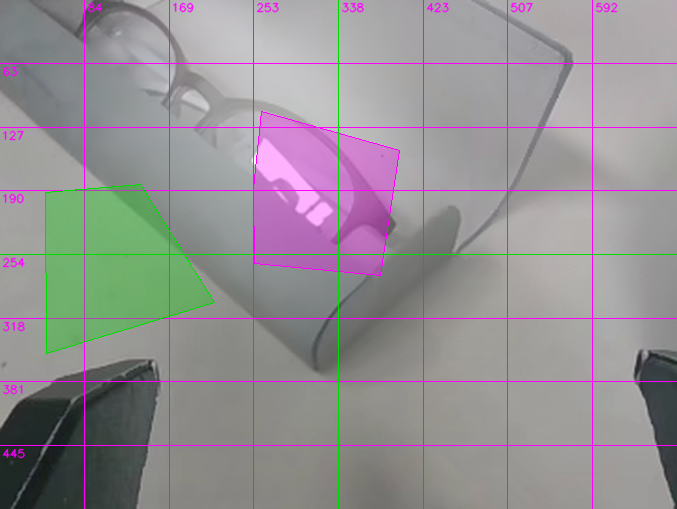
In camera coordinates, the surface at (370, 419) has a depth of 14.7 centimeters.
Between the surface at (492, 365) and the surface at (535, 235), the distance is 3.8 centimeters.
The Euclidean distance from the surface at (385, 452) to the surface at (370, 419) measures 0.8 centimeters.
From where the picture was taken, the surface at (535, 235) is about 17.9 centimeters away.
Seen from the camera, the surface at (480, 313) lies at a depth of 16.6 centimeters.
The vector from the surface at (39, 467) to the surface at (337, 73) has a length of 15.0 centimeters.
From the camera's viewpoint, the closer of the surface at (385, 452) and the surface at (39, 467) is the surface at (39, 467).
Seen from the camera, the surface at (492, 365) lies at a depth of 15.8 centimeters.
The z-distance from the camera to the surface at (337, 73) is 19.6 centimeters.
